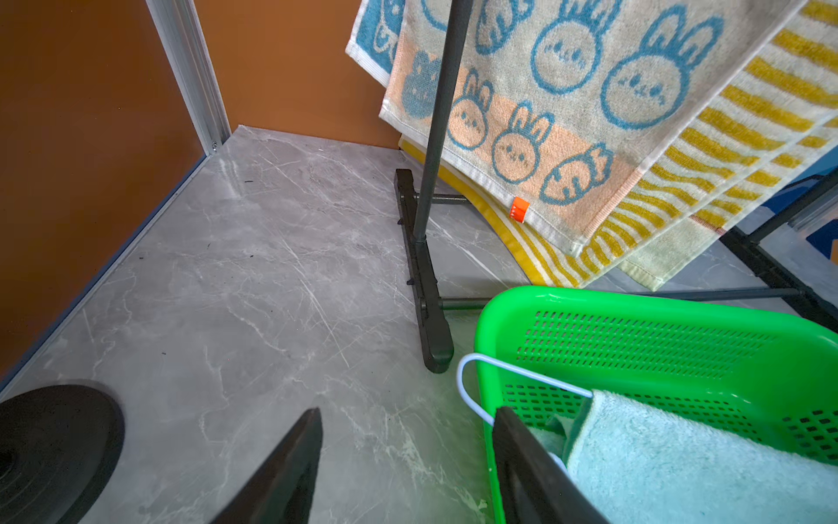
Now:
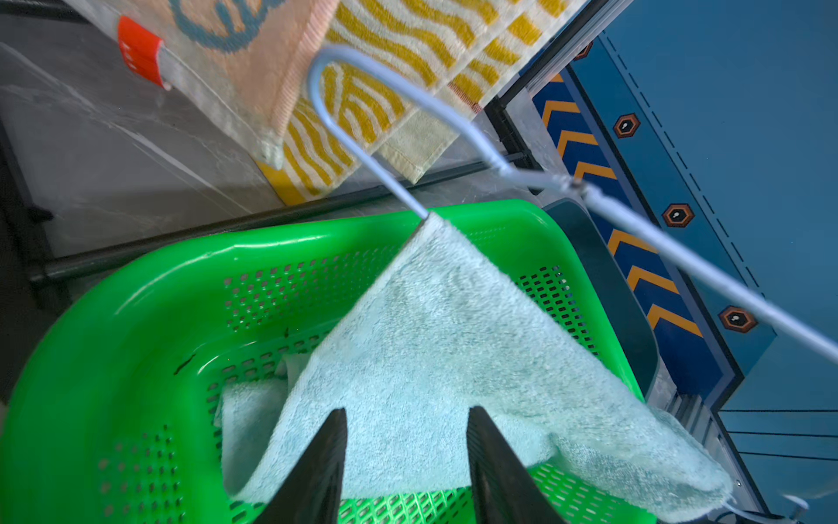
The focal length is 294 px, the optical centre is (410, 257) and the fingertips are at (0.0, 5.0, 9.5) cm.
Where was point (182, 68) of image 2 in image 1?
[534, 213]
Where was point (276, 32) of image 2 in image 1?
[596, 195]
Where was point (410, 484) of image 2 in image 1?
out of view
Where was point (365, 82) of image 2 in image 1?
[617, 219]
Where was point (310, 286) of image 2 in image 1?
[573, 336]
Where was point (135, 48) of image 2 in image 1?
[518, 207]
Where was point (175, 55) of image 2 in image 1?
[533, 209]
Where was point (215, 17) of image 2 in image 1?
[561, 193]
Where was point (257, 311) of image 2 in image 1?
[536, 347]
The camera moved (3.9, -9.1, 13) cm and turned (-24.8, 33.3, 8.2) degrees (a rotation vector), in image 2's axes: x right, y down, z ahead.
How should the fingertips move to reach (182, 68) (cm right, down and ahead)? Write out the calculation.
Same point in image 1: (534, 213)
Lens distortion: small
Without the rotation = (534, 213) rotated by (24.8, -33.3, -8.2) degrees = (341, 61)
Parallax in x = 341 - 182 = 159 px
Pixels from centre = 341 - 410 = -69 px
Depth = (focal length × move right - pixels from centre × move ahead) / parallax = (294 × 3.9 - (-69) × 13) / 159 = (1146.6 - (-897)) / 159 = 2043.6 / 159 = 12.9 cm
Right of the camera ≈ -10.0 cm
Down from the camera ≈ -7.8 cm
Offset = (right, down, depth) - fingertips = (-10.0, -7.8, 12.9) - (0.0, 5.0, 9.5) = (-10.0, -12.8, 3.4) cm
Between the fingers? no
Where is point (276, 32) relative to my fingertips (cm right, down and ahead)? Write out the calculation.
Same point in image 1: (596, 195)
Lens distortion: small
Without the rotation = (596, 195) rotated by (24.8, -33.3, -8.2) degrees = (399, 45)
Parallax in x = 399 - 276 = 123 px
Pixels from centre = 399 - 410 = -11 px
Depth = (focal length × move right - pixels from centre × move ahead) / parallax = (294 × 3.9 - (-11) × 13) / 123 = (1146.6 - (-143)) / 123 = 1289.6 / 123 = 10.5 cm
Right of the camera ≈ -4.8 cm
Down from the camera ≈ -7.5 cm
Offset = (right, down, depth) - fingertips = (-4.8, -7.5, 10.5) - (0.0, 5.0, 9.5) = (-4.8, -12.5, 1.0) cm
Between the fingers? no
